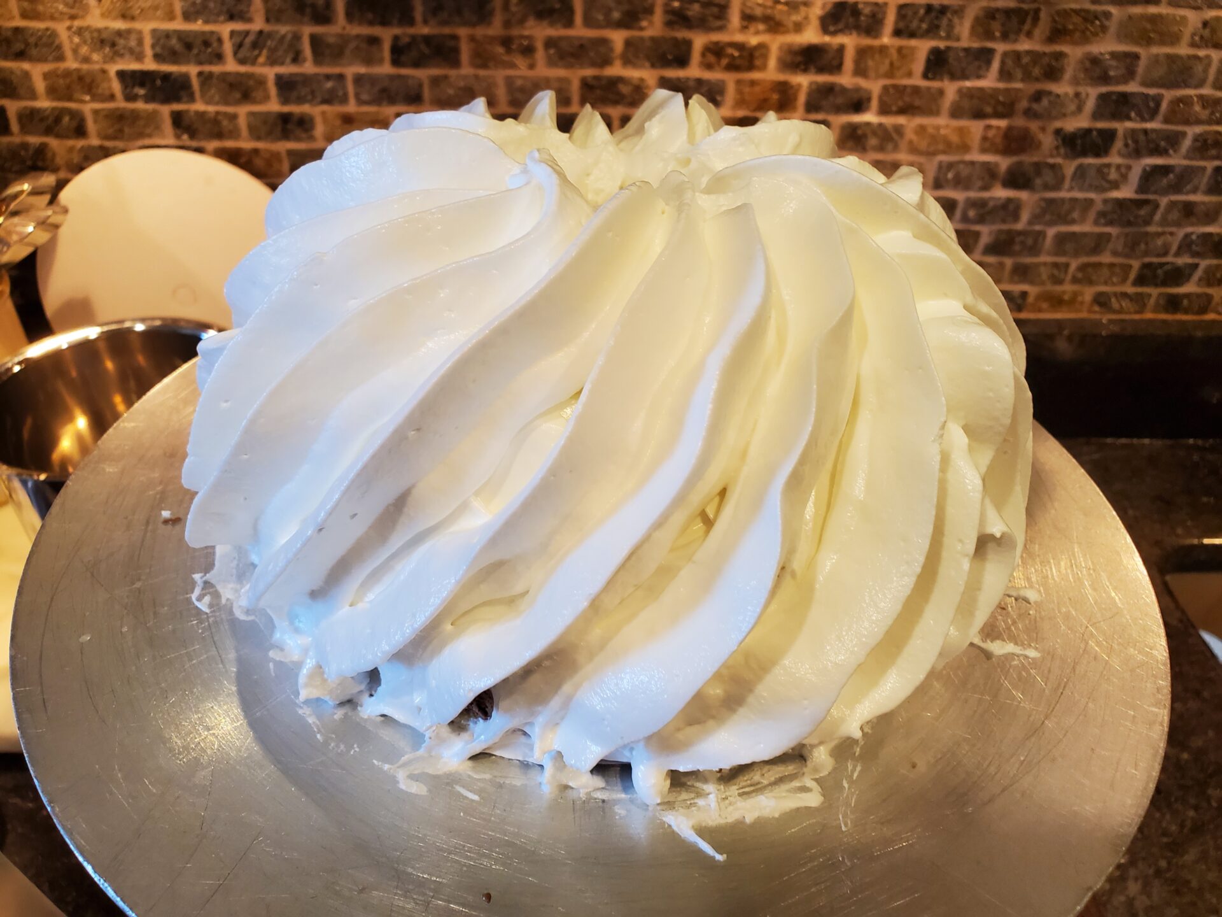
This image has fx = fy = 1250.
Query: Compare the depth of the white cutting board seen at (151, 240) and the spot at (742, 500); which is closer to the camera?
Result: the spot at (742, 500)
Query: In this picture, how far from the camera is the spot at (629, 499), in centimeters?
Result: 44.9 cm
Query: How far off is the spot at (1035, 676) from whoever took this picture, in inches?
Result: 20.0 in
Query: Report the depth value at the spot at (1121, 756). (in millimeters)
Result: 476 mm
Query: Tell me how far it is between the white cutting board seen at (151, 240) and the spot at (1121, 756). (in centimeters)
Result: 72.9 cm
